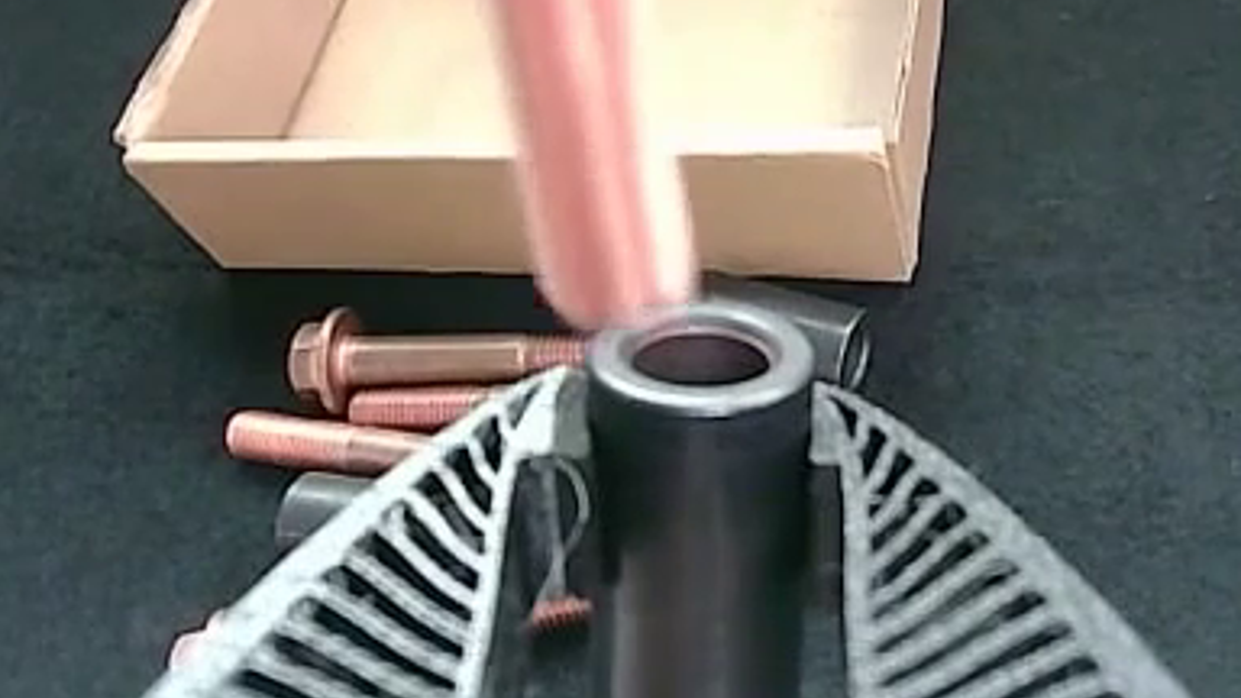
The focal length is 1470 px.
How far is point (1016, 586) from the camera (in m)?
0.100
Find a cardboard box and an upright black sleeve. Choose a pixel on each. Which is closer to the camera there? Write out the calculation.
Cardboard box: at (392, 208), depth ≈ 30.0 cm
Upright black sleeve: at (699, 541), depth ≈ 11.9 cm
Compare the depths: 11.9 < 30.0
Closer: upright black sleeve
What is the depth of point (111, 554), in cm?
29.8
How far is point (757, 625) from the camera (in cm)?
12.3
